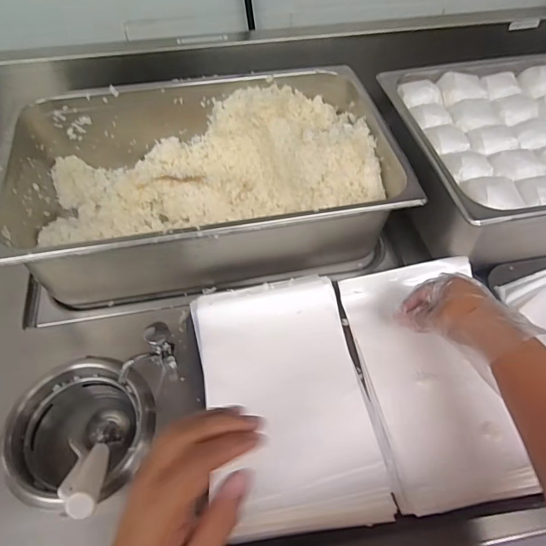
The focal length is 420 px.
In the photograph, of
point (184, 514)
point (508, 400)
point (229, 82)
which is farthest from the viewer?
point (229, 82)

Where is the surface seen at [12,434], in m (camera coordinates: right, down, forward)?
(-0.294, 0.182, 0.467)

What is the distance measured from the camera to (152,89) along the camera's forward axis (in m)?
0.659

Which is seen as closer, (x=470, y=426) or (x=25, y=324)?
(x=470, y=426)

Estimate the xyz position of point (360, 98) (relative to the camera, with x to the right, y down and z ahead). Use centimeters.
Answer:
(13.5, -26.9, 66.4)

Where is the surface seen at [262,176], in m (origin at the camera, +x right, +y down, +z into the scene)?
(-0.019, -0.159, 0.700)

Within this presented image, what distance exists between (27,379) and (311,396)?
37.5 cm

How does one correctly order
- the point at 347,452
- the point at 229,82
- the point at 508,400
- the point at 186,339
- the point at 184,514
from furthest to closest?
the point at 229,82 → the point at 186,339 → the point at 347,452 → the point at 508,400 → the point at 184,514

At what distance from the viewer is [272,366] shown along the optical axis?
51.6 centimetres

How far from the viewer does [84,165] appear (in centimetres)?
72.2

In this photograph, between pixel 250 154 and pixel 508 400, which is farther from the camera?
pixel 250 154

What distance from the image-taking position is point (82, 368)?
0.490 metres

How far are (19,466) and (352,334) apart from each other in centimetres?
42.0

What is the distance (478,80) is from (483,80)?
10 mm

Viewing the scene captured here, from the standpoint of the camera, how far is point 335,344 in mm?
540

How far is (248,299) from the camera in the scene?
55.9 cm

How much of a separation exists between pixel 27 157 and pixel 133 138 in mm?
169

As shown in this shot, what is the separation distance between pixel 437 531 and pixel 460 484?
7.6 centimetres

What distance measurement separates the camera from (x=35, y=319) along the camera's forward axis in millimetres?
578

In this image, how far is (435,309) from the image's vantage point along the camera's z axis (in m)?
0.469

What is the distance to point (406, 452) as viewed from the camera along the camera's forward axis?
0.465 m

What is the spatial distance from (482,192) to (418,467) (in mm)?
323

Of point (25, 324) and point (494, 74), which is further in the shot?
point (494, 74)
